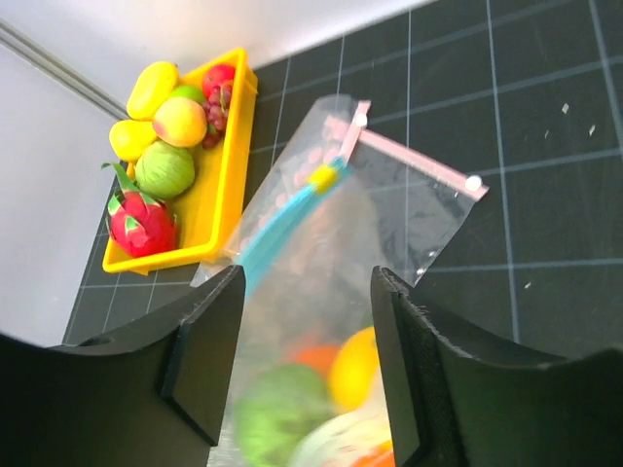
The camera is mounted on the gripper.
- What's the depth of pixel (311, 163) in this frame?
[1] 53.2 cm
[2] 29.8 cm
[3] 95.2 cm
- [1] 53.2 cm
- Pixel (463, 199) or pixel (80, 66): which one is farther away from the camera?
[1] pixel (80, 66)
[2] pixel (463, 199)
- [1] pixel (80, 66)
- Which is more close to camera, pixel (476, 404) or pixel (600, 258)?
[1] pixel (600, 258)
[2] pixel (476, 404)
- [2] pixel (476, 404)
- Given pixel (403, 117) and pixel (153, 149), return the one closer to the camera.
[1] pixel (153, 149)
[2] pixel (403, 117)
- [2] pixel (403, 117)
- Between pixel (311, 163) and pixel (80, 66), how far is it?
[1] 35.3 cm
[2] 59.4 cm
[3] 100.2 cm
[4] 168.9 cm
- [2] 59.4 cm
